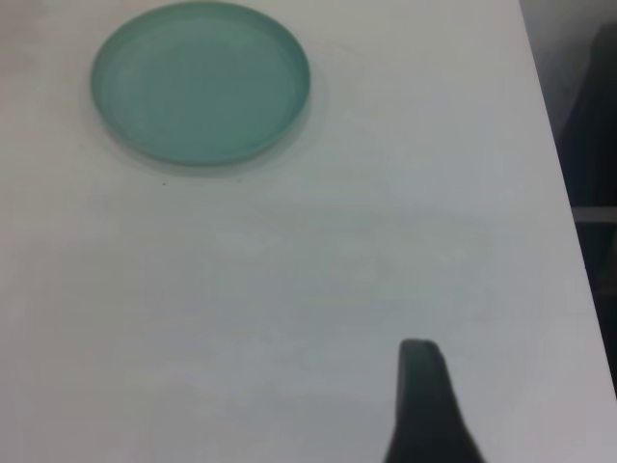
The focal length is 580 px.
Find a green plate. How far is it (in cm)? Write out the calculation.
Pixel: (202, 84)
Endpoints: (92, 83), (308, 83)
Size in pixels = 308 - 92 = 216 px
Physical size ≈ 20.1 cm
Distance = focal length × physical size / size in pixels = 580 × 20.1 / 216 = 54.0 cm
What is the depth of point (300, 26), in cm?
62.0
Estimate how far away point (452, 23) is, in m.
0.636
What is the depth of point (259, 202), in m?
0.507
